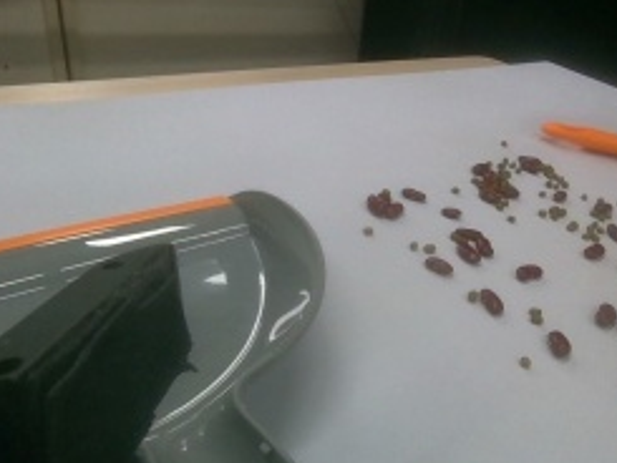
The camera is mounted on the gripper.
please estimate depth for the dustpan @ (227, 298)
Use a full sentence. The camera is separated from the dustpan @ (227, 298) by 237 millimetres.
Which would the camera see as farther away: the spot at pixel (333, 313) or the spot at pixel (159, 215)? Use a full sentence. Ranking the spot at pixel (333, 313) and the spot at pixel (159, 215) by depth, the farther comes out as the spot at pixel (159, 215).
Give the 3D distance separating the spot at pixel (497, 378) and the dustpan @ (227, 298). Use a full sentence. The vector from the spot at pixel (497, 378) to the dustpan @ (227, 298) has a length of 115 millimetres.
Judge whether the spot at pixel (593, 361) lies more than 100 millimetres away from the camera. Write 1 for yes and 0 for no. 1
